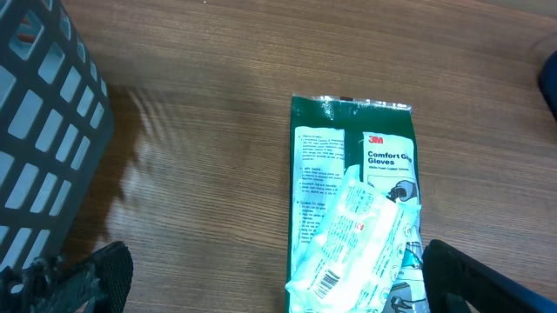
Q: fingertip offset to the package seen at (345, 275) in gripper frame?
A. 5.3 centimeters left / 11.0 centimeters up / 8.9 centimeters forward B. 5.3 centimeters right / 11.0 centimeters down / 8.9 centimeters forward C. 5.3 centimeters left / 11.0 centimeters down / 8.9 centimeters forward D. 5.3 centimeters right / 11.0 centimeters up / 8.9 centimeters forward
B
